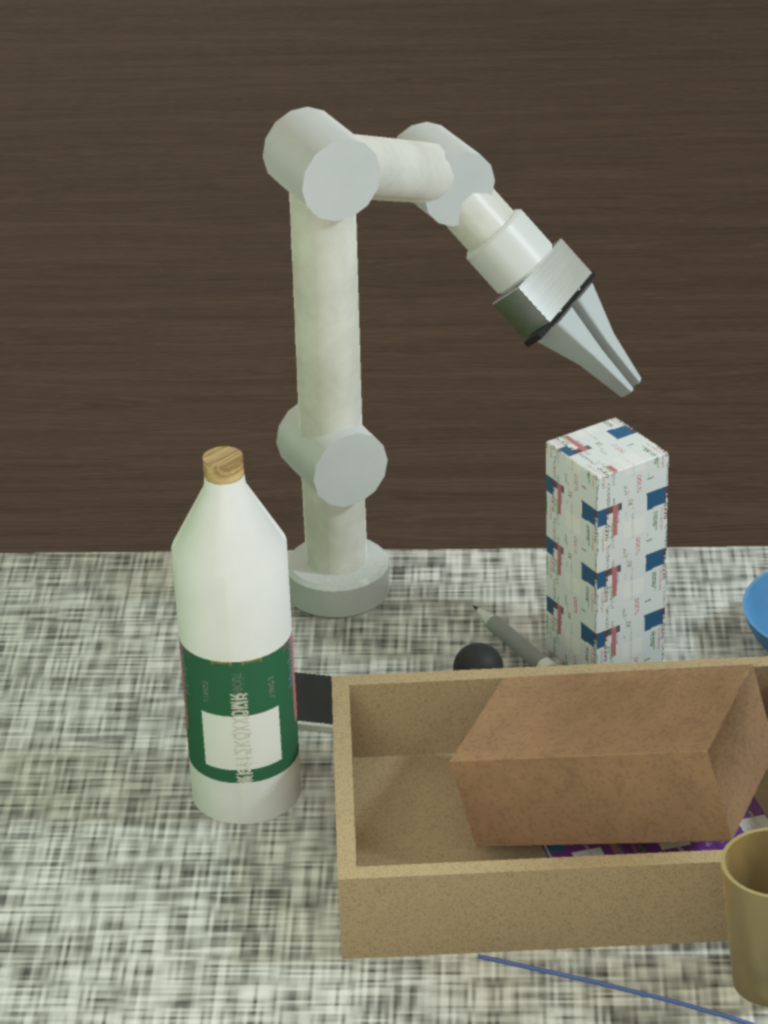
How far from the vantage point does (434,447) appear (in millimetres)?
4019

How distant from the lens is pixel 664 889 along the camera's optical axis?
2.034 metres

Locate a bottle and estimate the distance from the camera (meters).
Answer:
(236, 649), 2.115 meters

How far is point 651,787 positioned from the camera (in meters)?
2.062

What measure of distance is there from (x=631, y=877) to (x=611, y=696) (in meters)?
0.169

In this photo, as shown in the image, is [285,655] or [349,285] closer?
[285,655]

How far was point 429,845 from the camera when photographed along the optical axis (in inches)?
85.25

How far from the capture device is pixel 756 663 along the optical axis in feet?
7.339

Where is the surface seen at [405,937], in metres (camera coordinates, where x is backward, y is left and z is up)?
(-2.049, -0.016, -0.314)

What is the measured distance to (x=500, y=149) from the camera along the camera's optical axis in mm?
4911

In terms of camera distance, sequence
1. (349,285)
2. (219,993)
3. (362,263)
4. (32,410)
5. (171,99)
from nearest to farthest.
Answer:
(219,993), (349,285), (32,410), (362,263), (171,99)

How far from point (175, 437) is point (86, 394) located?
0.199 metres

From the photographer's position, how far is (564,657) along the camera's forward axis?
2376 millimetres

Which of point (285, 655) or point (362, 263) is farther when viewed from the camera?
point (362, 263)

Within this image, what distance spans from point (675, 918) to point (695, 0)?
12.171ft

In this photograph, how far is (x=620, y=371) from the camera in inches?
99.76

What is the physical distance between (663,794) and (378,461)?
0.466 m

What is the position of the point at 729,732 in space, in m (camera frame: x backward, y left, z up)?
(-2.069, -0.257, -0.164)
